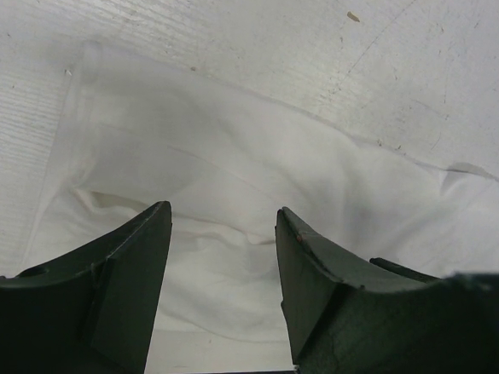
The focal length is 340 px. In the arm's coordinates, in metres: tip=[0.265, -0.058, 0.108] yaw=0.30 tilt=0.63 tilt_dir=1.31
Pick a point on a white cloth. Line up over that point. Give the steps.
White cloth: pixel (151, 131)
Where the gripper would land: (178, 150)
Error right in the picture ≈ -0.017 m
Error up in the picture ≈ 0.015 m
Picture right, in the arm's axes = (cos(yaw), sin(yaw)) = (cos(0.30), sin(0.30)) = (0.955, 0.296)
Picture up, in the arm's axes = (-sin(yaw), cos(yaw)) = (-0.296, 0.955)
Move = error right · picture right + error up · picture up = -0.017 · (0.955, 0.296) + 0.015 · (-0.296, 0.955) = (-0.021, 0.009) m
Target = tip + move = (0.265, -0.058) + (-0.021, 0.009) = (0.244, -0.049) m
Distance to move = √((-0.021)² + 0.009²) = 0.023 m
Lined up before the move (within 0.02 m)? 0.023 ≥ 0.02, so no
